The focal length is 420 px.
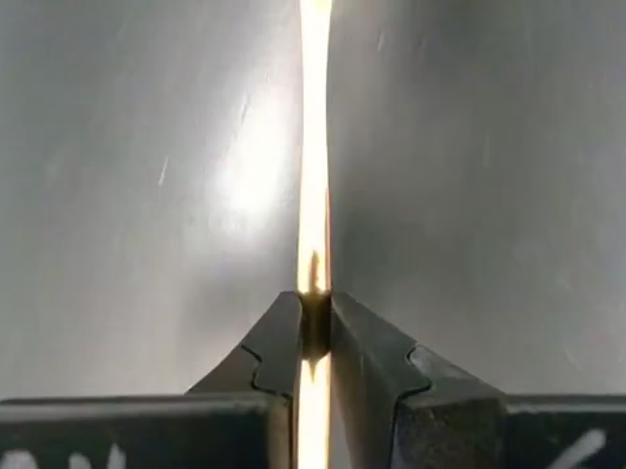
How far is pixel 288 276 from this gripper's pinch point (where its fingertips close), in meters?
0.044

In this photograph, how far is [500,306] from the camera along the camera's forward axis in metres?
0.152

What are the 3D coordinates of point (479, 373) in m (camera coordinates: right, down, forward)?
(0.058, 0.049, 0.153)

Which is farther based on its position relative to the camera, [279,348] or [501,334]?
[501,334]

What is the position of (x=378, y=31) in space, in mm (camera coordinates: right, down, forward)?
(22, -69, 147)

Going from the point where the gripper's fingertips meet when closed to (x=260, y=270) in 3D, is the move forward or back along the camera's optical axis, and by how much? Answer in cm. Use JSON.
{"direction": "forward", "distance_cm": 4.3}

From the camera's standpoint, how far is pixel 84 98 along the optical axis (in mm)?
151

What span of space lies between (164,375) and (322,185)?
0.305 feet

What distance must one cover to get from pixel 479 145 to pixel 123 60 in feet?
0.429

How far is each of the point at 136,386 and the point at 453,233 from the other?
130mm

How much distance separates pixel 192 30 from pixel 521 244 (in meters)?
0.138

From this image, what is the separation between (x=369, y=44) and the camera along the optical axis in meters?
0.147

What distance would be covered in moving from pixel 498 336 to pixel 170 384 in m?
0.121

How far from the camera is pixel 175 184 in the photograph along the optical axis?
0.152m

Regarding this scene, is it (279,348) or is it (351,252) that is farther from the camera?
(351,252)

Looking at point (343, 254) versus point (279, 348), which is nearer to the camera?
point (279, 348)

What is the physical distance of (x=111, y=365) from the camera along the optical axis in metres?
0.156

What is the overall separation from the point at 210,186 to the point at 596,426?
134 mm

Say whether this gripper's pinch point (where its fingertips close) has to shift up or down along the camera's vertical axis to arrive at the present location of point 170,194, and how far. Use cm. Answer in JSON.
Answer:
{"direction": "up", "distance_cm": 3.5}

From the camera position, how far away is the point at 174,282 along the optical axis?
15.4cm

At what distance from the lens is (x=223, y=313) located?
0.506ft

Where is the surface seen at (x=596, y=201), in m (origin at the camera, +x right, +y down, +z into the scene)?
(0.094, -0.011, 0.149)

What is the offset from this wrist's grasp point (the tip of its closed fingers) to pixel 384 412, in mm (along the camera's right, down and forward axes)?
(11, 9, -40)

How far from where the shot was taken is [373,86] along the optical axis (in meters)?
0.148

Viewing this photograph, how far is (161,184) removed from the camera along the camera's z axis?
152 mm
